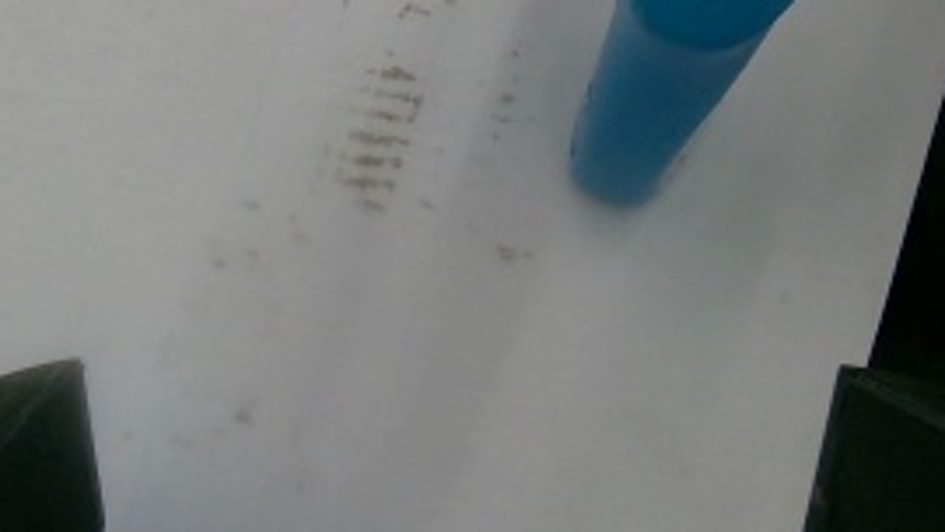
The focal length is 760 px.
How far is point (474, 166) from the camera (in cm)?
35.8
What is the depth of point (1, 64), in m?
0.398
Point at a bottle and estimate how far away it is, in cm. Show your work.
Location: (663, 64)
Opposite edges: (617, 0), (729, 84)
Span in the image = √((729 − 617)² + (84 − 0)²) = 140 px
Physical span ≈ 4.3 cm
Distance = focal length × physical span ÷ span in the image = 760 × 4.3 ÷ 140 = 23.3 cm
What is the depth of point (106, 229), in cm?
38.0
